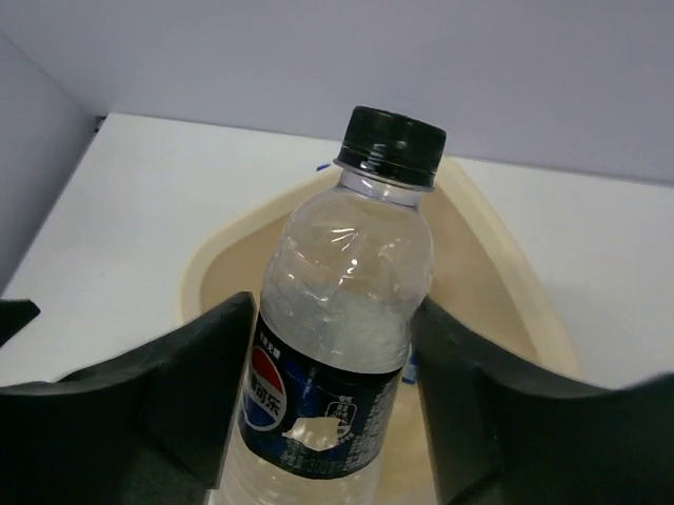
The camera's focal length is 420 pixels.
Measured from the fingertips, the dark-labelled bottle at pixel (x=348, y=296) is 1.1 inches away.
